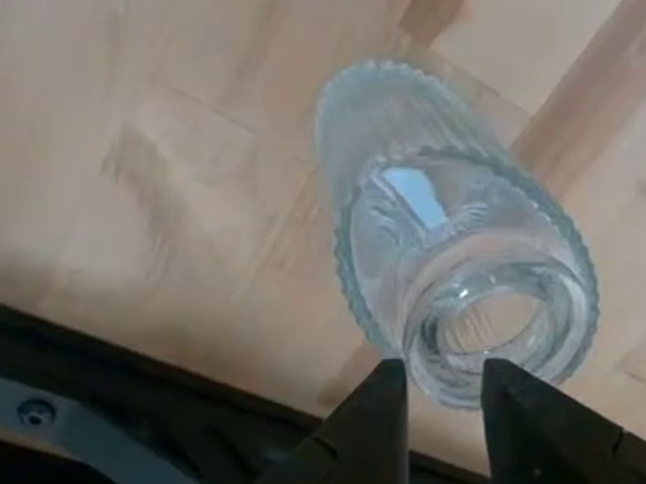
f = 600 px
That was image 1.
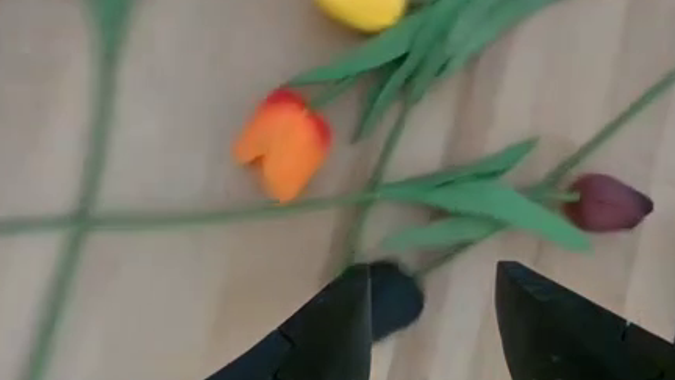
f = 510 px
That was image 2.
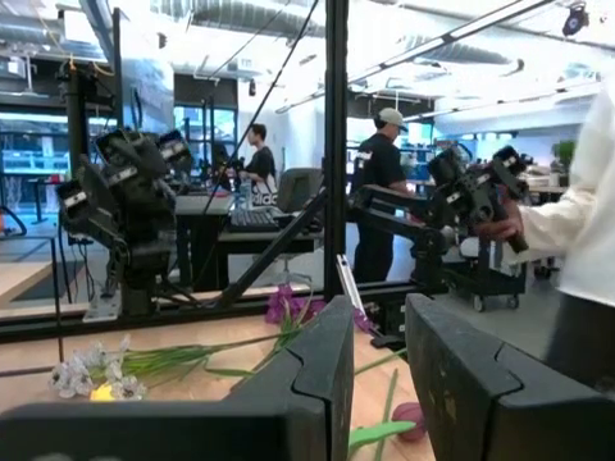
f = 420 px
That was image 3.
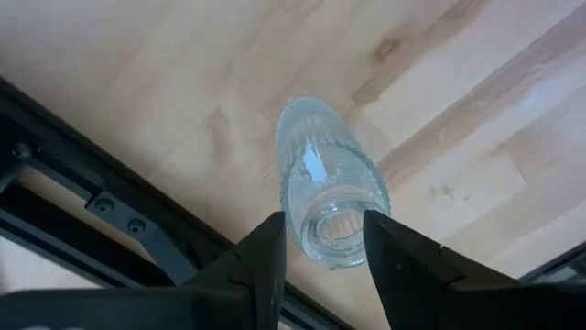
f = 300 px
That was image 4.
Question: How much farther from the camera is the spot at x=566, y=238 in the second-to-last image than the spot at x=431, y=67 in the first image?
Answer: 478 mm.

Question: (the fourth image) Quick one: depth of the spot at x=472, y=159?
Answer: ~199 mm.

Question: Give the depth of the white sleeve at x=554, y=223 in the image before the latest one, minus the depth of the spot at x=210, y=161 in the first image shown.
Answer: 471 mm.

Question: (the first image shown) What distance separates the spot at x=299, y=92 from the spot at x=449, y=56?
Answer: ~41 mm.

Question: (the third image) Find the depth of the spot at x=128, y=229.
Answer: ~648 mm.

